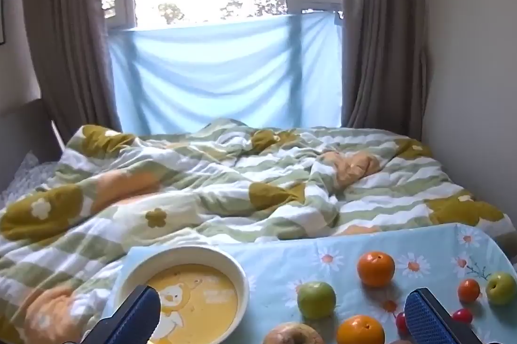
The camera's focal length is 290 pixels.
Query: Compare the striped quilt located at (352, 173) with the green apple located at (315, 298): which one is closer to the camera?
Result: I'd say the green apple.
Query: how wide the green apple located at (315, 298) is, in inches?
Result: That'd be about 2.0 in.
